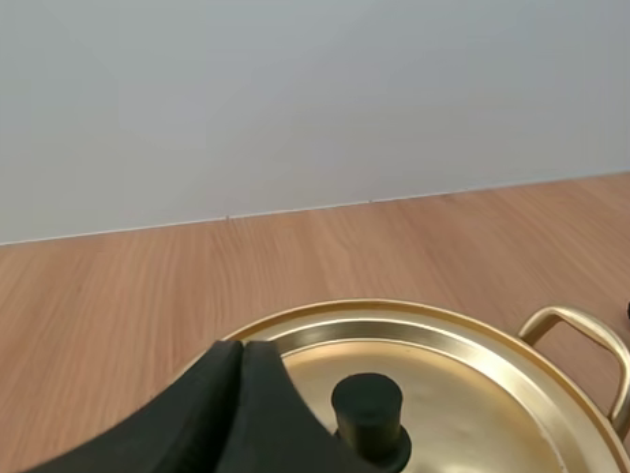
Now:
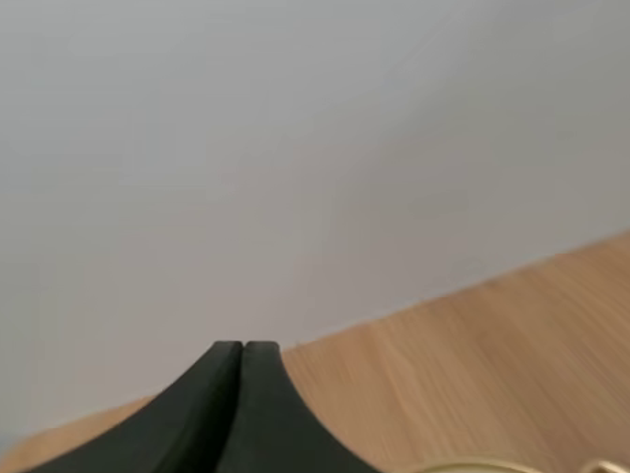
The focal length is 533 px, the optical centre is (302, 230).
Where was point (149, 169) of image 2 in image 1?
out of view
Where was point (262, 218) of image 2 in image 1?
[216, 53]
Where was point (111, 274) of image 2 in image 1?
[26, 76]
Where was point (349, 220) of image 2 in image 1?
[313, 82]
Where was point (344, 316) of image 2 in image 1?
[283, 197]
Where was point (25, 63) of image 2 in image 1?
out of view
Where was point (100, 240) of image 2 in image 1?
[20, 28]
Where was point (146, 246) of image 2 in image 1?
[75, 50]
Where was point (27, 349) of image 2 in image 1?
out of view
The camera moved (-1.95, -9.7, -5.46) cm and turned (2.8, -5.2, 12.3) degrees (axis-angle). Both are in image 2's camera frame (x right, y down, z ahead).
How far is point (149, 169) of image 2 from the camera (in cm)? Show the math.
Same point in image 1: out of view, so can't triangulate
Depth by eye ≈ 45.3 cm
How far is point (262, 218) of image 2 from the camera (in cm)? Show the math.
Same point in image 1: (216, 53)
Lens distortion: small
Corrected for the turn = (216, 53) rotated by (-2.8, 5.2, -12.3) degrees = (234, 100)
Shift in y = 100 − 218 = -118 px
Pixels from centre = 100 − 230 = -130 px
Depth = (focal length × move down − pixels from centre × move ahead) / shift = (533 × (-9.7) − (-130) × (-5.46)) / (-118) = (-5170.1 − 709.8) / (-118) = -5879.9 / (-118) = 49.8 cm
